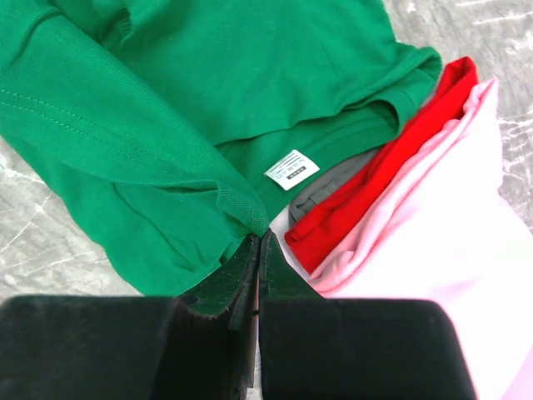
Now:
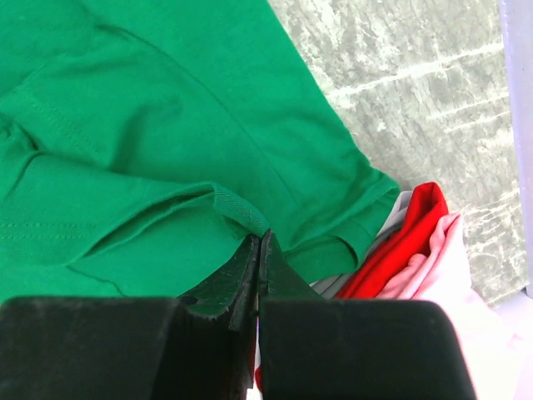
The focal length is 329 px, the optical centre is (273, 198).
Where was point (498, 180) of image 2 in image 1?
[526, 89]
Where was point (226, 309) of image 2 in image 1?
on the gripper
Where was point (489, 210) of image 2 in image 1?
[516, 123]
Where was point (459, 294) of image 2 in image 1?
[490, 187]
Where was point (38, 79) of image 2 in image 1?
out of view
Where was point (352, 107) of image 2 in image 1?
out of view
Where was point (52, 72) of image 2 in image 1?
out of view
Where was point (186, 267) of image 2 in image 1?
[218, 127]
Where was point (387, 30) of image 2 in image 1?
out of view
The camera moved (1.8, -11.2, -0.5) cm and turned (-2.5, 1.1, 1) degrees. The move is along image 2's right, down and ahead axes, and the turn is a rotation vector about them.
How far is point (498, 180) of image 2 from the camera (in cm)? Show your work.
In image 1: (526, 89)
Lens distortion: small
Without the rotation = (526, 89) rotated by (2.5, -1.1, -1) degrees = (518, 70)
Shift in y = 70 − 180 = -110 px
Pixels from centre = 70 − 198 = -128 px
Depth = (focal length × move down − pixels from centre × move ahead) / shift = (329 × (-11.2) − (-128) × (-0.5)) / (-110) = (-3684.8 − 64) / (-110) = -3748.8 / (-110) = 34.1 cm
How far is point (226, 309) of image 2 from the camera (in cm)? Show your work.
In image 1: it moves with the camera, so can't triangulate
Depth ≈ 6.3 cm
